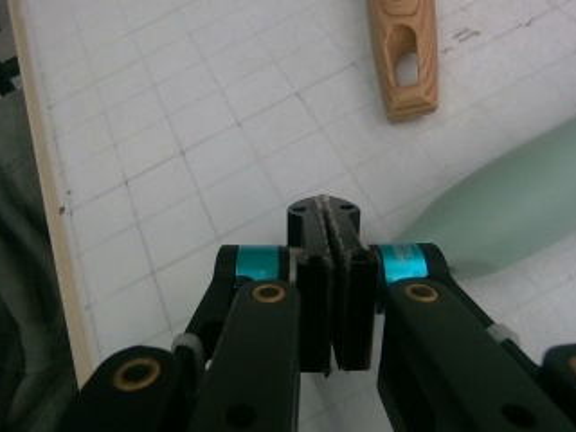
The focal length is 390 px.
the mint handle located at column 546, row 197 further from lens than the point at column 323, row 123
True or false?

false

Depth check: which is nearer the camera, the point at column 38, row 195 or the point at column 468, row 126?

Looks like the point at column 468, row 126.

From where this photo was taken, how far away is the point at column 224, row 116?

It's 0.146 metres away.

